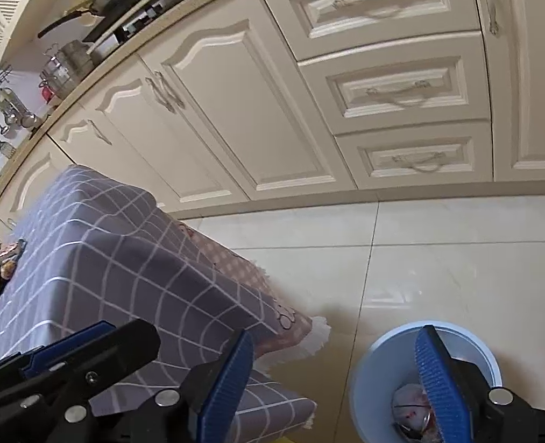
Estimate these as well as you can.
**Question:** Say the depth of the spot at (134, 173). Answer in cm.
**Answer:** That's 129.9 centimetres.

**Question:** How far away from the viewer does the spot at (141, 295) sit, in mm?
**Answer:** The camera is 291 millimetres from the spot at (141, 295).

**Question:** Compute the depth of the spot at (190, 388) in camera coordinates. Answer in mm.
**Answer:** Approximately 83 millimetres.

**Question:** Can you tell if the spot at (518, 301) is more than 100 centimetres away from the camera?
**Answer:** No.

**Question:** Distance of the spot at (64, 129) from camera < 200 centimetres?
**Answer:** Yes.

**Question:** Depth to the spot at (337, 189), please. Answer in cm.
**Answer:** 101.2 centimetres or so.

